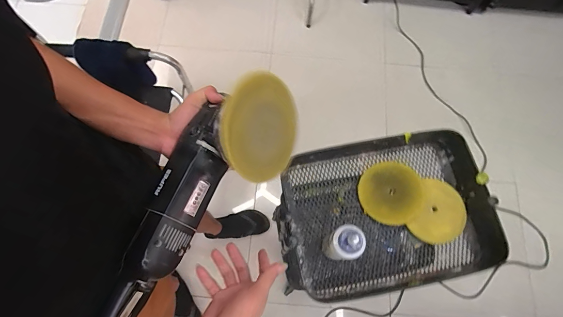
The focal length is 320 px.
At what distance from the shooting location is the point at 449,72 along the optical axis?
1.73 metres

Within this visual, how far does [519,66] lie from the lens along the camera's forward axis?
66.80 inches

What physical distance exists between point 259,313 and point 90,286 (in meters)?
0.22

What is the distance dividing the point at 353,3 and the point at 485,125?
3.231ft

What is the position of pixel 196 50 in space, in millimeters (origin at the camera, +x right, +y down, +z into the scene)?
(-532, -674, 1973)

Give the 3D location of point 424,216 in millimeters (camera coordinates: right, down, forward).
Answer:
(320, 129, 710)

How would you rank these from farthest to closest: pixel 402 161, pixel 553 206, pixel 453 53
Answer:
pixel 453 53
pixel 553 206
pixel 402 161

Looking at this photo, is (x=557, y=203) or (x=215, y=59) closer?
(x=557, y=203)

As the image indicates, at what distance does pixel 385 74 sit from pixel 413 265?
1295 millimetres

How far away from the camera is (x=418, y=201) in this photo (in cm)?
72.0

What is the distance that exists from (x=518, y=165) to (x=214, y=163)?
5.551 ft

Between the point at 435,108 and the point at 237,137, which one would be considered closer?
the point at 237,137

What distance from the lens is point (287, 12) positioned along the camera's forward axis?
1851 mm

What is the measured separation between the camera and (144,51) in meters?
0.98

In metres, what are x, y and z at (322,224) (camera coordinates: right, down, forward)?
(0.096, 0.155, 0.741)

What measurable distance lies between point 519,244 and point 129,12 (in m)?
2.46

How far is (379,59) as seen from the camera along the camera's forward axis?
1.75 meters

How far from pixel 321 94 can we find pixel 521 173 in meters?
1.10

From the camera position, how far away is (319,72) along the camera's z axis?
183.5 cm

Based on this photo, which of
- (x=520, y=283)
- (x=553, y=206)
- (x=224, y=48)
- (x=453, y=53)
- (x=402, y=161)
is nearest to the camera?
(x=402, y=161)

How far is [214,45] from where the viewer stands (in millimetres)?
1967

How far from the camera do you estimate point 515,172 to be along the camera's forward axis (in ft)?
5.11

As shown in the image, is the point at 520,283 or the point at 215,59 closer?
the point at 520,283
